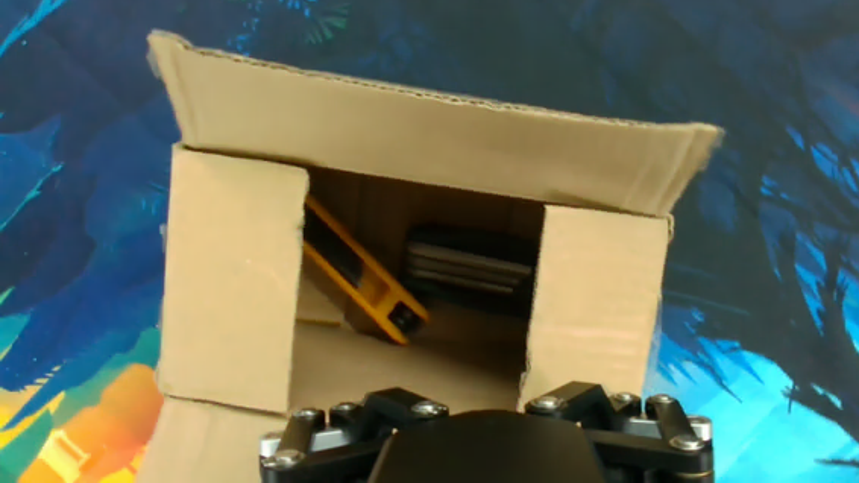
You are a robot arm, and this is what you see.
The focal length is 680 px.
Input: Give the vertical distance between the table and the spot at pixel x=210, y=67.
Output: Its height is 18.8 centimetres.
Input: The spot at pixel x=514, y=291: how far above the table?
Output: Its height is 2.5 centimetres.
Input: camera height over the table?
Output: It's 43.3 centimetres up.
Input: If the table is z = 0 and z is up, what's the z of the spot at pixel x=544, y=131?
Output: Its height is 18.4 centimetres.
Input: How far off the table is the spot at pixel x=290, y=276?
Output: It's 15.1 centimetres up.
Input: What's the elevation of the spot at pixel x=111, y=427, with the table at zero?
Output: Its height is 0.0 centimetres.
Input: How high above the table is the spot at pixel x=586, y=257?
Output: It's 15.8 centimetres up.
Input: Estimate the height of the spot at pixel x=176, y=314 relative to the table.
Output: Its height is 14.7 centimetres.
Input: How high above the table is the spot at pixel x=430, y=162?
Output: It's 16.4 centimetres up.
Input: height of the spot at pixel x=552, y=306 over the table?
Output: It's 16.2 centimetres up.
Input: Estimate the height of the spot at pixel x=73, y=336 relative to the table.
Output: Its height is 0.0 centimetres.
